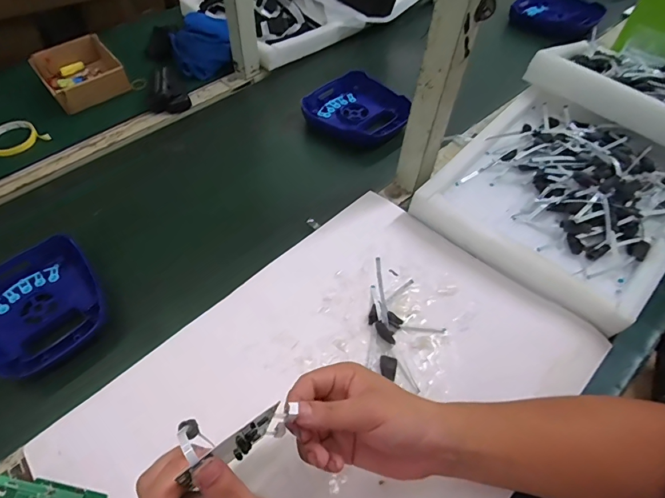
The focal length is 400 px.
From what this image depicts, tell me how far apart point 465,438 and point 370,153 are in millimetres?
486

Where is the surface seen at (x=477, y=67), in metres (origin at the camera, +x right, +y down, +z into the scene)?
(0.399, -0.510, 1.180)

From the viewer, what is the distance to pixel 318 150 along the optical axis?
0.76 metres

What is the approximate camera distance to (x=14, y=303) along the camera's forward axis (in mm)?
499

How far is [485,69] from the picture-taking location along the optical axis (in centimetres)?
116.5

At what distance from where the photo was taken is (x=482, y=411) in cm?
37.5

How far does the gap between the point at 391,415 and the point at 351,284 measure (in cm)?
22.9

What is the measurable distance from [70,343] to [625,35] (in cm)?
106.6

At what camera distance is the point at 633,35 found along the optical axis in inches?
31.23

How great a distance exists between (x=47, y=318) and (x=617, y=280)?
28.05 inches

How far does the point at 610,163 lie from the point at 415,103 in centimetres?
27.3

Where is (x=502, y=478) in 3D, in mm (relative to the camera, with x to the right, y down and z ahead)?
(143, 196, 362)

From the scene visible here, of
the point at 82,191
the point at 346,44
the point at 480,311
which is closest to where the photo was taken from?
the point at 480,311

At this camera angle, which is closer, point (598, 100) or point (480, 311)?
point (480, 311)

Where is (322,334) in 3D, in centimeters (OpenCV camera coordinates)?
(-1.4, 10.5, 49.8)

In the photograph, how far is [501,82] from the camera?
1161mm

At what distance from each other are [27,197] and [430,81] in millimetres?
635

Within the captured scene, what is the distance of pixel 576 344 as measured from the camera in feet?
1.63

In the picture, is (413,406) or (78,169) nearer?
(413,406)

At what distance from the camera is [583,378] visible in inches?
18.49

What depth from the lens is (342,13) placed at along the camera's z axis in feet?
2.91

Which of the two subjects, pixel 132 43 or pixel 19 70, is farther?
pixel 132 43

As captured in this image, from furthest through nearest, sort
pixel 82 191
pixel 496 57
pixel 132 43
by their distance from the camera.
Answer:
pixel 132 43 > pixel 496 57 > pixel 82 191
